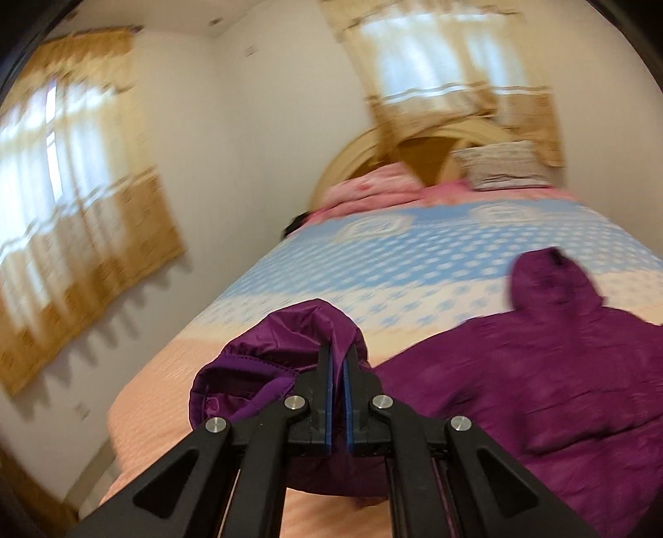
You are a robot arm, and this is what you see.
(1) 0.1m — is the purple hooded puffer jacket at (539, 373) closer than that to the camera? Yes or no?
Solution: no
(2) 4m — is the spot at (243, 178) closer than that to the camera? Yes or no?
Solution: yes
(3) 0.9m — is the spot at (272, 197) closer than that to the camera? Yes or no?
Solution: no
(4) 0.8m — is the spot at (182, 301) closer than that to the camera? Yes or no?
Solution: no
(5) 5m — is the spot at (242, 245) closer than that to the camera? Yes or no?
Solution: yes
